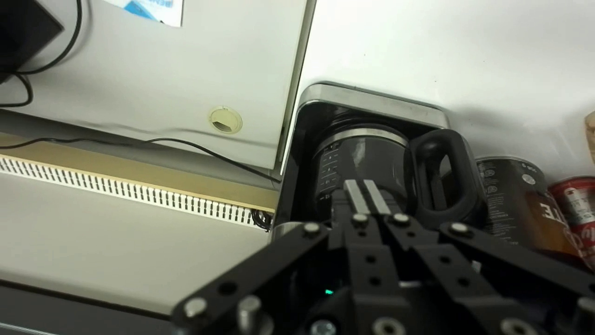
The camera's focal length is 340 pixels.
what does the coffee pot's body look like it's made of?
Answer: dark glass or plastic
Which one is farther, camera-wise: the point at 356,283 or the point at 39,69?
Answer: The point at 39,69 is more distant.
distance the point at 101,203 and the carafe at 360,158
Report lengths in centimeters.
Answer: Roughly 56.9 cm in a straight line.
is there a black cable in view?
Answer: Yes, black cables run across the left side.
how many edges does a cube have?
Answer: A cube has 12 edges.
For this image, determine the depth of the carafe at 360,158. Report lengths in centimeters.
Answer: I'd say 38.7 cm.
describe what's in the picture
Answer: A black gripper reaches over a coffee maker holding a dark carafe, with a couple of cans to its right and a pale surface with black cables on the left.
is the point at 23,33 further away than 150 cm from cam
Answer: No.
